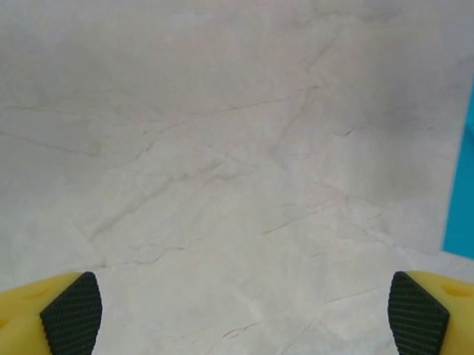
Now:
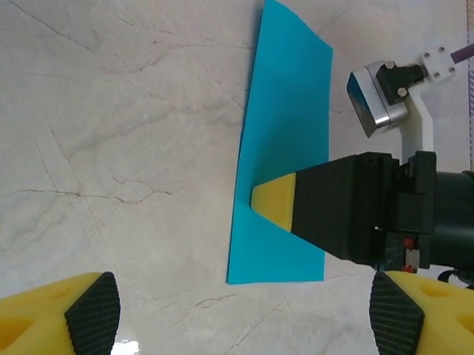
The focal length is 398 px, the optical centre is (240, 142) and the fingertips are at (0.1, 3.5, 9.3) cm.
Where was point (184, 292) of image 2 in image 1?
[209, 328]
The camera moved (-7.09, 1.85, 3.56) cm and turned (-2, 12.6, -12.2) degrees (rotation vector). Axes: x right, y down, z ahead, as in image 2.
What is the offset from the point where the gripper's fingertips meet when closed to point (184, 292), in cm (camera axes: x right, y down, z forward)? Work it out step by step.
In image 1: (209, 328)
Lens distortion: small
Without the rotation = (209, 328) rotated by (2, -12.6, 12.2) degrees = (80, 300)
Parallax in x = 80 - 184 = -104 px
Pixels from centre = 80 - 240 = -160 px
Depth = (focal length · move right - pixels from centre · move ahead) / parallax = (398 · (-7.09) - (-160) · 3.56) / (-104) = (-2821.82 - (-569.6)) / (-104) = -2252.22 / (-104) = 21.7 cm
Right of the camera = (x - centre x) · depth / focal length = (184 - 240) · 21.7 / 398 = -3.1 cm
Down from the camera = (y - centre y) · depth / focal length = (292 - 142) · 21.7 / 398 = 8.2 cm
Offset = (right, down, depth) - fingertips = (-3.1, 8.2, 21.7) - (0.1, 3.5, 9.3) = (-3.2, 4.7, 12.4) cm
Would the fingertips close on that exact spot? no
